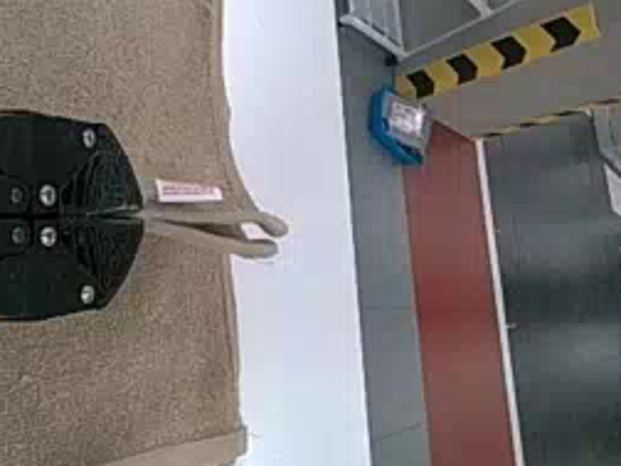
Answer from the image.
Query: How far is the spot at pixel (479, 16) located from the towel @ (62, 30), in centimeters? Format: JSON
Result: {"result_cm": 206}
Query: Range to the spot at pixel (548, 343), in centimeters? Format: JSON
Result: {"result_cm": 342}
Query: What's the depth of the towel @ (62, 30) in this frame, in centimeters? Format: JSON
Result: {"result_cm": 26}
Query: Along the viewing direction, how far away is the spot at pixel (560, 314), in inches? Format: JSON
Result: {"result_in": 147}
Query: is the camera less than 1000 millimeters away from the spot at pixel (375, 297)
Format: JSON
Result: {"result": false}
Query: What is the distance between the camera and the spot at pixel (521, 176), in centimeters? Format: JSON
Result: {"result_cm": 357}
